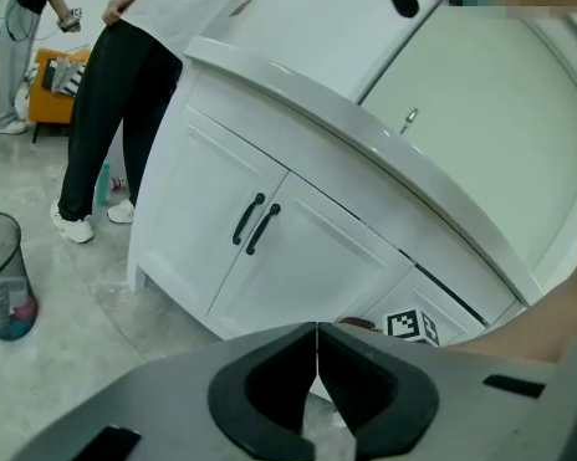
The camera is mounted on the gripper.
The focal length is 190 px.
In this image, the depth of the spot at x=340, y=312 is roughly 36 cm.
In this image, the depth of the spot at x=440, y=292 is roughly 29 cm.
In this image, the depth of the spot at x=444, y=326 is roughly 30 cm.
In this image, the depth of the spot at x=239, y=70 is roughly 26 cm.
